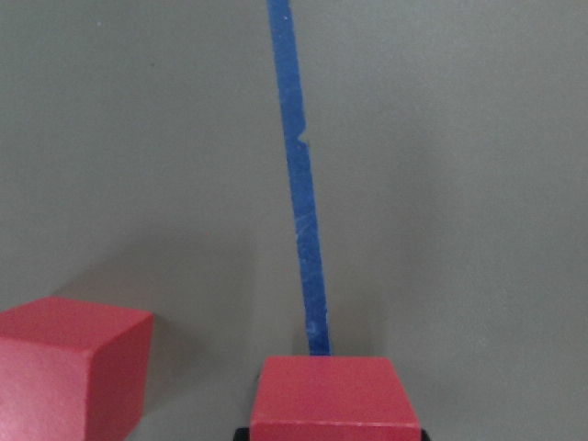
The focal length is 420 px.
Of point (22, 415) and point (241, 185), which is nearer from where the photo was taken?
point (22, 415)

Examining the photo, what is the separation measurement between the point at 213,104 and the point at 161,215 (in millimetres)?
54

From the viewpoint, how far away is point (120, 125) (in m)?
0.187

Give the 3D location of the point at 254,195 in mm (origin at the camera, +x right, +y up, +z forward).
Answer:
(-18, 10, 186)

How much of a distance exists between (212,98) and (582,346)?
0.193 m

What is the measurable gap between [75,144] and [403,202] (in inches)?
5.79

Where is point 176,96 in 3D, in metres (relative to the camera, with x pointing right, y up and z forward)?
(-0.051, 0.054, 0.186)

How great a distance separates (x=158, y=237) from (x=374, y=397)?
0.112m

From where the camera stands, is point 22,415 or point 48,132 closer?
point 22,415

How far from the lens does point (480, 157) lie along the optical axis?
18.1 centimetres

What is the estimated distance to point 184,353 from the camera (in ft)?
0.623

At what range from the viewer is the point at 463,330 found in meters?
0.184

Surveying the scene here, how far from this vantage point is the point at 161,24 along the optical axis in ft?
0.607

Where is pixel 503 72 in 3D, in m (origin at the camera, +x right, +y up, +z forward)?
(0.089, 0.062, 0.179)

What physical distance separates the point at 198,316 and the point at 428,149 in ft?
0.408

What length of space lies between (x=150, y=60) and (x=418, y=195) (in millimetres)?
131

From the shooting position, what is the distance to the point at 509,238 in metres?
0.182

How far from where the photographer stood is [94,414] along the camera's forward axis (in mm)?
144

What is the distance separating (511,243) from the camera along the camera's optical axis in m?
0.182

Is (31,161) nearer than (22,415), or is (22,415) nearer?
(22,415)

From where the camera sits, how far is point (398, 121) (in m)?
0.182
